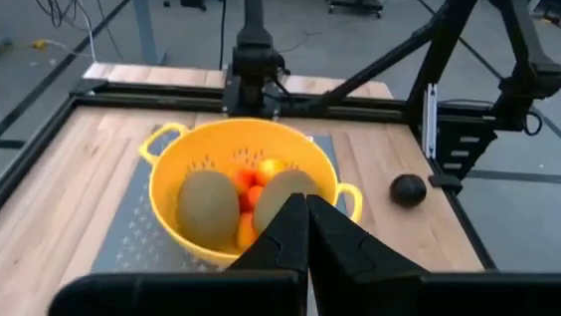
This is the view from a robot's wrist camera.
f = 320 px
### Depth reading at the point at (540,135)? A rough figure will do. Say it as you would aloud.
Two hundred twenty-six centimetres

### Please report the distance between the lens and the point at (523,152). A rough figure will do. Say it as you would aloud.
Two hundred ten centimetres

### Which sits further from the lens, the point at (87,261) or the point at (559,80)?
The point at (559,80)

### Is the point at (406,29) nearer than 200 centimetres to the camera or not? True or false?
False

### From the point at (93,72), how far is the point at (559,80)? A rough figure will do. Say it as you would aloud.
One hundred three centimetres

### How far does the point at (87,261) sit from the point at (406,29)? A rough figure will do. Say it as you would aloud.
Three hundred eighty-six centimetres

